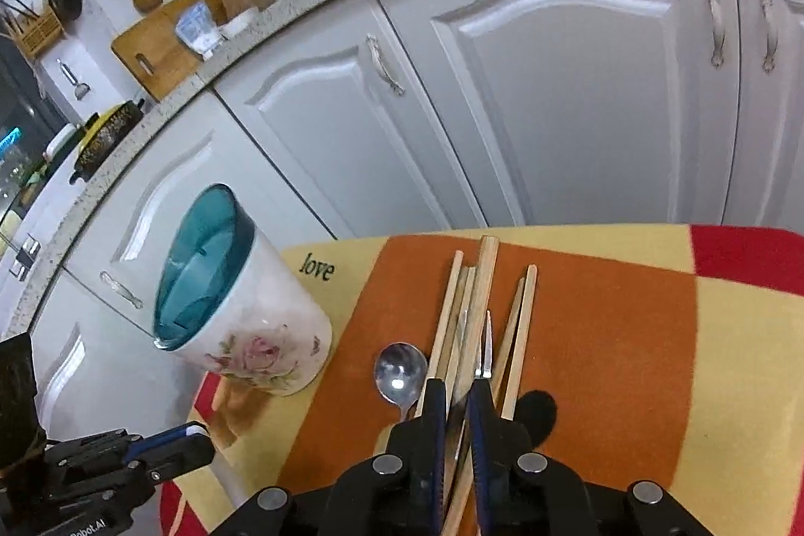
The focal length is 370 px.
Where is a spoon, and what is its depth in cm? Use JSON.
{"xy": [400, 365], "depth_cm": 23.7}
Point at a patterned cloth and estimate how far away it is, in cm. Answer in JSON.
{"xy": [714, 363], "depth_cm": 17.3}
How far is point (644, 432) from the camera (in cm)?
17.2
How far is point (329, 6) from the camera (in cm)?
38.4
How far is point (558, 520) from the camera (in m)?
0.060
